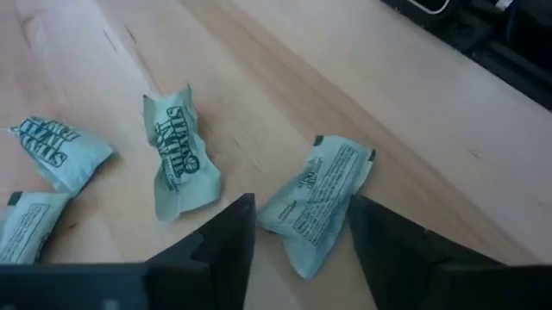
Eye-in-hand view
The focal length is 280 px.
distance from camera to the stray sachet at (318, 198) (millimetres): 108
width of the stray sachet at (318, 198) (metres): 0.026
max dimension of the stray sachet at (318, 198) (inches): 2.1
